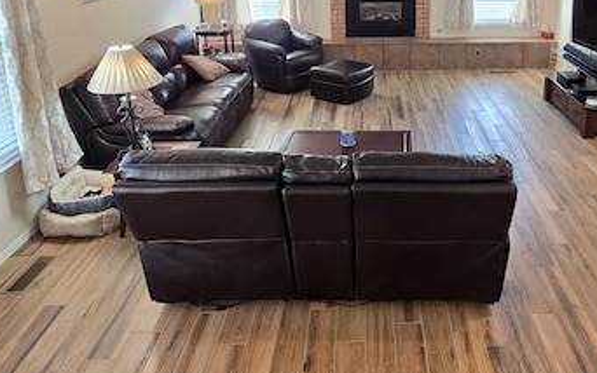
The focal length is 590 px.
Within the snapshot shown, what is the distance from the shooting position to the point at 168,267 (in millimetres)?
3501

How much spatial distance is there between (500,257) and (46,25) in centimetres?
371

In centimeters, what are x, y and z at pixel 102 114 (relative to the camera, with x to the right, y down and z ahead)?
(-155, -60, 506)

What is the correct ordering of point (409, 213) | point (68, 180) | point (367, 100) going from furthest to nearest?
1. point (367, 100)
2. point (68, 180)
3. point (409, 213)

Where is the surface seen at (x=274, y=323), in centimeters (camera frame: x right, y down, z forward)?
(-11, 76, 343)

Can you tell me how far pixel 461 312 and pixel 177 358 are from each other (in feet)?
5.07

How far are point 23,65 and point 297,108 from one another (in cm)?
352

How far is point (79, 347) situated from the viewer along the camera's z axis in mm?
3397

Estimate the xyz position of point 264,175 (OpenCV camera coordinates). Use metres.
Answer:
(-0.16, -0.06, 3.12)

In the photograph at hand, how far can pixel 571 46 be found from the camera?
22.3 feet

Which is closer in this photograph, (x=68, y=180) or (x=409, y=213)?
(x=409, y=213)

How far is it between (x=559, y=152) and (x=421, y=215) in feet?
10.1

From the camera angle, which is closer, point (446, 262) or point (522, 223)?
point (446, 262)

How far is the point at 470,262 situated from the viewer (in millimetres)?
3185

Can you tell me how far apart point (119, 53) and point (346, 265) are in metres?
2.07

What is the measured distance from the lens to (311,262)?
336 centimetres

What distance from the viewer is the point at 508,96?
7.21 metres

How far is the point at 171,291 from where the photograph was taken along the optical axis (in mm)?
3602

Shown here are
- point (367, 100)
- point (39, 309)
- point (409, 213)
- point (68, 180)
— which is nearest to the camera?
point (409, 213)

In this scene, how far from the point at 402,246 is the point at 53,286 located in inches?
86.2

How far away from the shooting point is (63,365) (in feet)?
10.8

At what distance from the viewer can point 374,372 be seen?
300cm

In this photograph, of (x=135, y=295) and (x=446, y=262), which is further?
(x=135, y=295)
